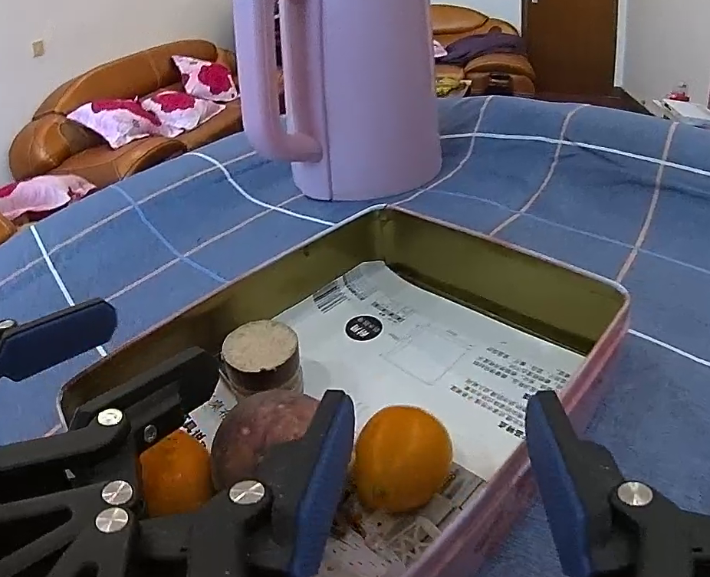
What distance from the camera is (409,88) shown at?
347 millimetres

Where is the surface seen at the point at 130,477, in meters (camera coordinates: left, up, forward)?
(0.053, -0.042, 0.093)

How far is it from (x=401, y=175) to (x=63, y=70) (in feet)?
9.734

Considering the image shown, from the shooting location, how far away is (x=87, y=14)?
7.680 feet

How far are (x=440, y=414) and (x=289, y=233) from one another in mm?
201

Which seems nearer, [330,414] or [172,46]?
[330,414]

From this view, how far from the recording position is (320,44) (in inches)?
12.32

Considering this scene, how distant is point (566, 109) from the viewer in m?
0.360

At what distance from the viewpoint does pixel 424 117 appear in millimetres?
368

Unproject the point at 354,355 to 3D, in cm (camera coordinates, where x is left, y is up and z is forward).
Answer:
(0.1, -3.3, 22.8)

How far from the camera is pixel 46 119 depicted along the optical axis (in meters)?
1.903

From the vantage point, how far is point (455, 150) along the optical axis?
42.4 cm

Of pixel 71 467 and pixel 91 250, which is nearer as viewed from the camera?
pixel 71 467

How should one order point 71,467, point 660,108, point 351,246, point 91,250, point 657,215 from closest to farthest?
point 71,467
point 351,246
point 657,215
point 91,250
point 660,108

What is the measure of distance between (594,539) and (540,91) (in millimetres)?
4397

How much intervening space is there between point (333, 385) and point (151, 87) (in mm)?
2988

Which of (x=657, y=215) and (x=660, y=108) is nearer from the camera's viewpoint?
(x=657, y=215)

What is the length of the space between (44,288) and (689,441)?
408 millimetres

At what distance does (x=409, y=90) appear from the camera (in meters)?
0.346

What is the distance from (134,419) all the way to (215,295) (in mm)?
99

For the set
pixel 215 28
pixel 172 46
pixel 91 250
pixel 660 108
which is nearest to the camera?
pixel 91 250

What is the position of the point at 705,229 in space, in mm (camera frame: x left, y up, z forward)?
(-240, 41, 259)

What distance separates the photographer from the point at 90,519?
0.072 meters
